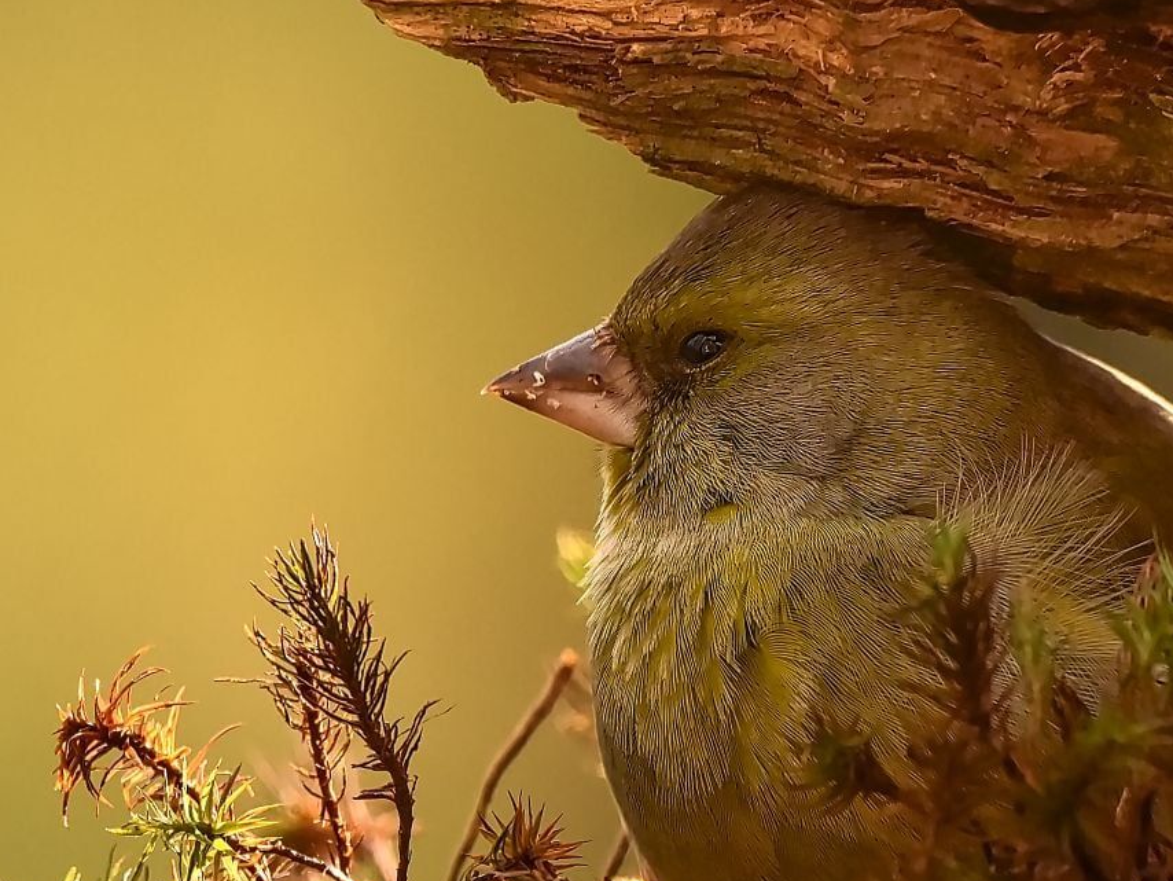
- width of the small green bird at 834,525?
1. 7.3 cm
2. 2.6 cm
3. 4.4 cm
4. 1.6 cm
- 1
